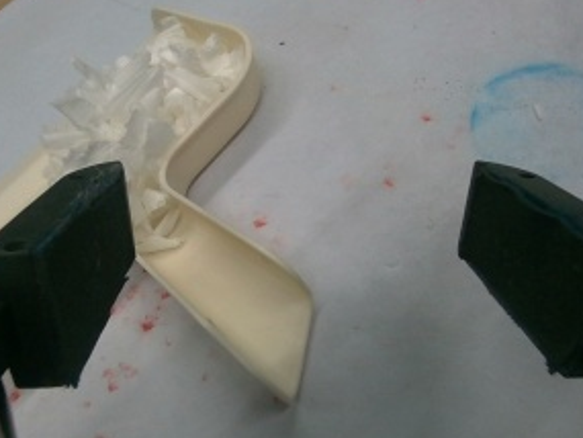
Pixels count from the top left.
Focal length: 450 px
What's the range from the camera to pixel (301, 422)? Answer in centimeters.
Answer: 11.7 cm
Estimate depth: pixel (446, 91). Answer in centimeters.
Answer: 16.1 cm
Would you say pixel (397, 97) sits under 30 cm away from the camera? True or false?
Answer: true
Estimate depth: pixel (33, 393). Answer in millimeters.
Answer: 146 mm
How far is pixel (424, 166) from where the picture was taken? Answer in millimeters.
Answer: 148 mm
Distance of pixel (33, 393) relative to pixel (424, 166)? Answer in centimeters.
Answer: 15.1 cm
